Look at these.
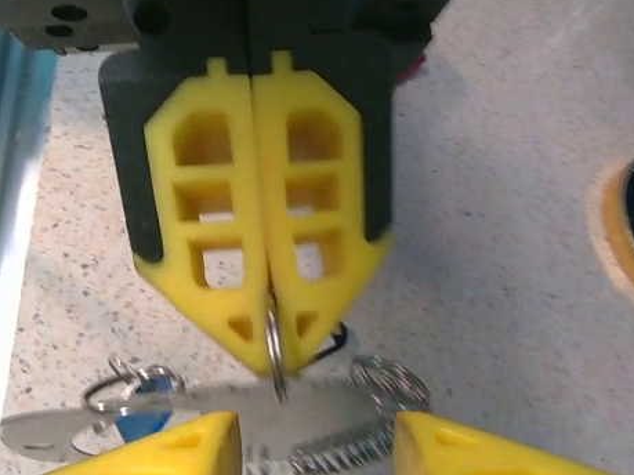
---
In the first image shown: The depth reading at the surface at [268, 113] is 10 centimeters.
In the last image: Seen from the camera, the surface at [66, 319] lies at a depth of 29 centimeters.
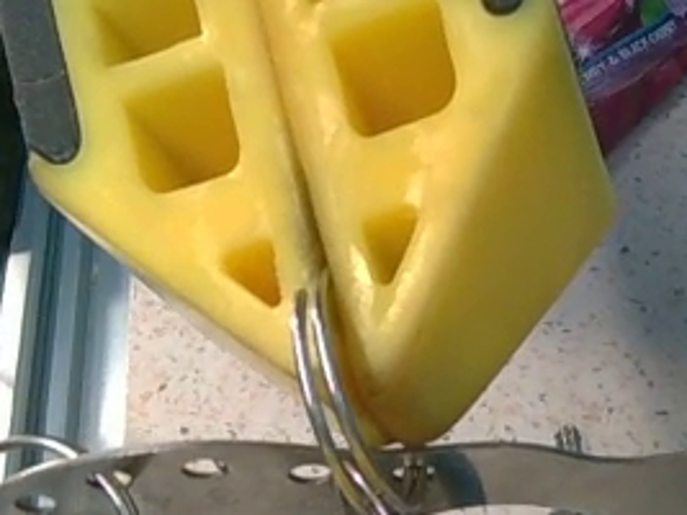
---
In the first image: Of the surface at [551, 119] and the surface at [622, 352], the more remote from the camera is the surface at [551, 119].
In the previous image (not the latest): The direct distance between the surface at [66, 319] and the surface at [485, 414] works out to 26 centimeters.
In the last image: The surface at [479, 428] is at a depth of 34 centimeters.
